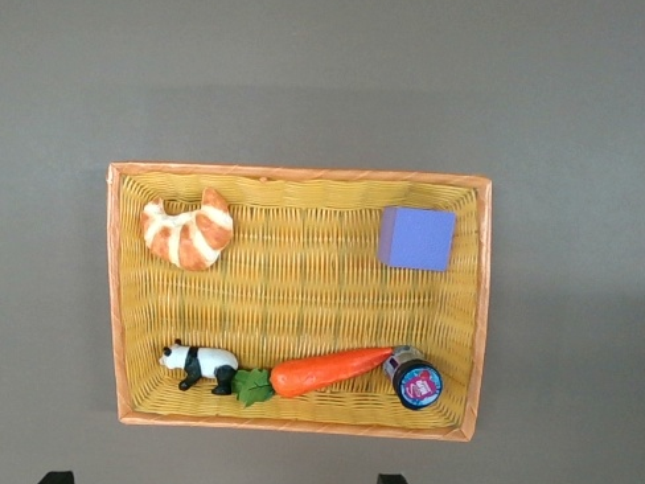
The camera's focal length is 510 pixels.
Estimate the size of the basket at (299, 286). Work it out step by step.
True size ~ 39.7 cm
Edges: (112, 293), (487, 308)
Size in the image = sqrt((487 - 112)**2 + (308 - 293)**2) = 375 px
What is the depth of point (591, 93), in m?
0.556
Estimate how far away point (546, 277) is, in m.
0.591
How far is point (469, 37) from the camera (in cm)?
55.2
